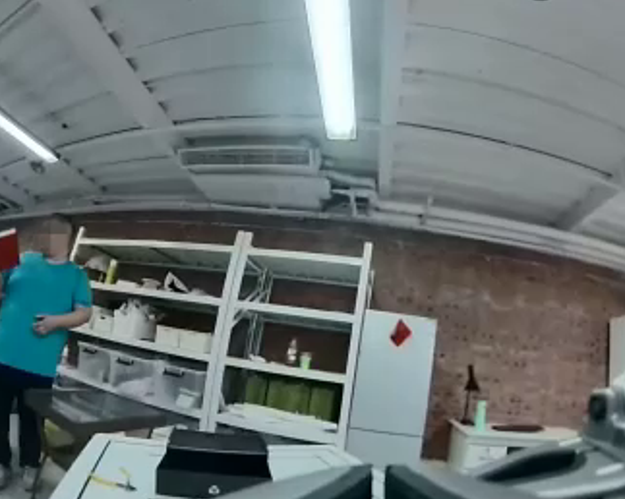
If I'm looking through this camera, how far away is the box located at (x=211, y=461)? Tell me briefly.
Answer:
0.58 m, roughly.
Camera distance of the point at (x=413, y=273)? Tell me briefly.
Answer:
Approximately 2.73 m.
Please tell me the depth of the point at (x=279, y=351) as seen from the camera. Tell me briefly.
Answer:
Depth: 2.61 m.
how far the box located at (x=211, y=461) from the point at (x=449, y=267)
Tell me briefly.
Answer:
Estimated: 2.66 m.
Find the distance between the point at (x=120, y=293) and the camera. Tell me briefly.
Answer:
I'd estimate 2.55 m.
camera to the point at (x=285, y=335) distance pls
Tell me briefly.
Answer:
The depth is 2.66 m.
How far is the point at (x=159, y=310) from where the picture was taken? Tell me briefly.
Answer:
2.79 m.
How far from the camera would you say the point at (x=231, y=188) is? Tell me briefly.
Answer:
3.02 m, roughly.
